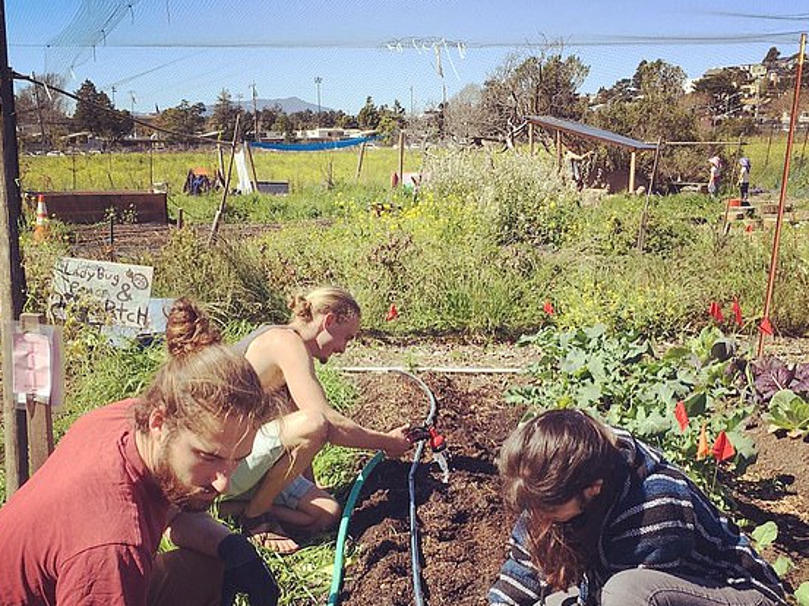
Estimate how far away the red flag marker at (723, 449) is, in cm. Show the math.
Edge pixels: (723, 431), (723, 462)
Real size across the view ≈ 10.3 cm
Size in pixels = 462 − 431 = 31 px
Focal length ≈ 900 px
Depth = focal length × real size / size in pixels = 900 × 10.3 / 31 = 299.0 cm
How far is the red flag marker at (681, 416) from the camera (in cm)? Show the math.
Edge pixels: (677, 401), (684, 431)
Real size across the view ≈ 10.7 cm
Size in pixels = √((684 − 677)² + (431 − 401)²) = 31 px
Depth = focal length × real size / size in pixels = 900 × 10.7 / 31 = 310.6 cm
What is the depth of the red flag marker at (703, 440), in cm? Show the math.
Edge pixels: (704, 424), (701, 459)
Real size across the view ≈ 12.3 cm
Size in pixels = √((704 − 701)² + (459 − 424)²) = 35 px
Depth = focal length × real size / size in pixels = 900 × 12.3 / 35 = 316.3 cm
